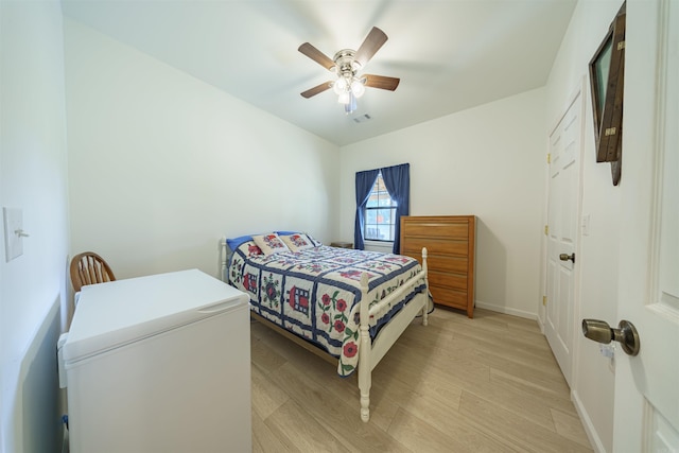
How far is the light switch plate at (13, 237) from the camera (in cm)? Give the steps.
Endpoints: (5, 206), (9, 262)
True size ≈ 15.8 cm
Size in the image = √((9 - 5)² + (262 - 206)²) = 56 px
Focal length ≈ 210 px
Depth = focal length · true size / size in the image = 210 · 15.8 / 56 = 59.2 cm
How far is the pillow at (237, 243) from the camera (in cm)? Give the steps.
Endpoints: (226, 244), (252, 239)
True size ≈ 32.4 cm
Size in the image = √((252 - 226)² + (244 - 239)²) = 26 px
Depth = focal length · true size / size in the image = 210 · 32.4 / 26 = 261.7 cm
